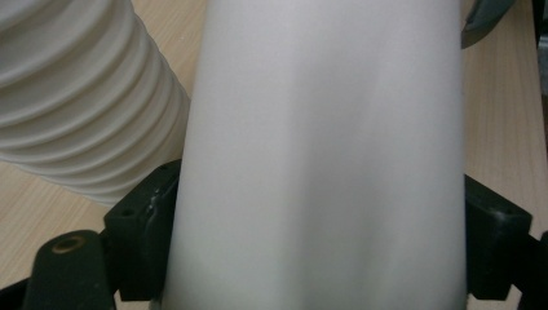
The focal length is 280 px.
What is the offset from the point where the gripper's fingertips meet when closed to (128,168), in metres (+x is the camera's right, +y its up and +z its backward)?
(-0.081, 0.000, -0.024)

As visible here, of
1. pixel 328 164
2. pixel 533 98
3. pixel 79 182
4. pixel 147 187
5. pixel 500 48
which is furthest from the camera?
pixel 500 48

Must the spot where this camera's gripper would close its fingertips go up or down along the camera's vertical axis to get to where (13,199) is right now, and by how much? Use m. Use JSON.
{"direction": "down", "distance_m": 0.025}

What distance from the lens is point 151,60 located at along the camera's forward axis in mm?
132

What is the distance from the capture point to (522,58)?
0.203 m

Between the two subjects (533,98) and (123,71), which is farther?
(533,98)

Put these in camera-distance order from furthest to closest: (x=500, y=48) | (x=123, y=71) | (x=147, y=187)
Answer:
(x=500, y=48), (x=123, y=71), (x=147, y=187)

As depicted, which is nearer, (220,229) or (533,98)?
(220,229)

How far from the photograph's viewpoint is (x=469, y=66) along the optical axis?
0.204 metres

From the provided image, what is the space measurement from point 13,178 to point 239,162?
23.7 cm

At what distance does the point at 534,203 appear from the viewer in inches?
5.99

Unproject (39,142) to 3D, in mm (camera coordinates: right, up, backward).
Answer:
(-89, 4, -106)

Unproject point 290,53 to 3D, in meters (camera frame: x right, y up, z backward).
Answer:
(0.003, 0.020, -0.054)

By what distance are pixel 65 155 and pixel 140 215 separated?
0.078 m

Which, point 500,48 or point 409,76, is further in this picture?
point 500,48

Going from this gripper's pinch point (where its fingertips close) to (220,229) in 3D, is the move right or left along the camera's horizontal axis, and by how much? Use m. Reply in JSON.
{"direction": "left", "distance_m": 0.021}

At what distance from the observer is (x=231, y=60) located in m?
0.060

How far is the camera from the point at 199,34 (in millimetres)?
257

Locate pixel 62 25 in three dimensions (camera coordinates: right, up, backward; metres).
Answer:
(-0.065, 0.040, -0.086)

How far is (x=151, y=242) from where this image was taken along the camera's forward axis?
64 mm

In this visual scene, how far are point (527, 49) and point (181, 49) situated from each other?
27.4 cm

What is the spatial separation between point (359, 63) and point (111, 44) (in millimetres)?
96

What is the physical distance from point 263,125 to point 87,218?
0.593 feet

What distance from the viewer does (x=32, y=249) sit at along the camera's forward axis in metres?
0.176

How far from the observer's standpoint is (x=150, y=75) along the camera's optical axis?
130mm

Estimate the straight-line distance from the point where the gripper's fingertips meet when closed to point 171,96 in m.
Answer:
0.083

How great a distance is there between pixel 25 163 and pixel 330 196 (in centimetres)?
13.3
